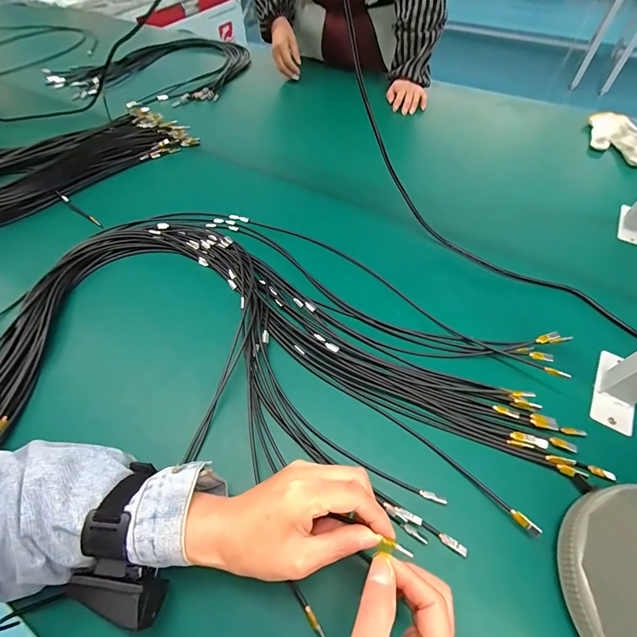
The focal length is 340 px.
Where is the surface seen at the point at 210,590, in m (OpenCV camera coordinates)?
(-0.093, 0.234, 0.289)

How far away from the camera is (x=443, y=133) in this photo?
29.87 inches

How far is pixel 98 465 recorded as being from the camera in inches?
10.83

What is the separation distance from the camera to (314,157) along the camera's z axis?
937 millimetres

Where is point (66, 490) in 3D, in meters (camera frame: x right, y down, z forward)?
(-0.191, 0.131, 0.255)

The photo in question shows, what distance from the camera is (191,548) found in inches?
9.07

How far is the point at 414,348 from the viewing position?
41.6 cm

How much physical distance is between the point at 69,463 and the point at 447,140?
2.763 ft

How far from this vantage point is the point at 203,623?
27.8cm

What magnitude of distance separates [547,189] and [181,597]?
785mm

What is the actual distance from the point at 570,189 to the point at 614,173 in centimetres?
13.2

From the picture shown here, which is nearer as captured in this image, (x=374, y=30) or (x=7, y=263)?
(x=7, y=263)

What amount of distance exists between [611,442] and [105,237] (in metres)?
0.700

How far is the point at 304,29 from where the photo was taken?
1032mm

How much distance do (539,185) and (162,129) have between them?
77.6cm

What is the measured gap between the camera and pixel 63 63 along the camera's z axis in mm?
1027

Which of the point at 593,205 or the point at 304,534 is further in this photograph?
the point at 593,205

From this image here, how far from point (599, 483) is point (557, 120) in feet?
2.636

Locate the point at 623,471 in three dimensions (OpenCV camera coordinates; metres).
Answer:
(0.297, 0.149, 0.328)

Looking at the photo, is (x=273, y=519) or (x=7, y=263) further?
(x=7, y=263)

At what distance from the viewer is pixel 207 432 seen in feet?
1.183

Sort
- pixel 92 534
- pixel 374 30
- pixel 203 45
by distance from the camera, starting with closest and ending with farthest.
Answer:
pixel 92 534
pixel 374 30
pixel 203 45

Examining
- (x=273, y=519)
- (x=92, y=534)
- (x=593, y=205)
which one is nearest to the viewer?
(x=273, y=519)
